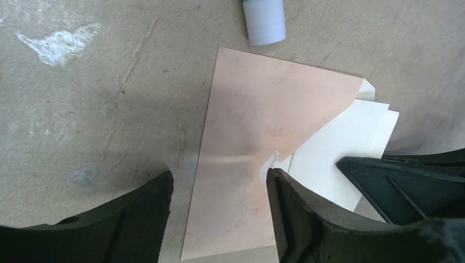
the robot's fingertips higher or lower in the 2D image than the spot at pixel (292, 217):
higher
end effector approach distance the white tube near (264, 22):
0.039 metres
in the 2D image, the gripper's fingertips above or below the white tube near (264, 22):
below
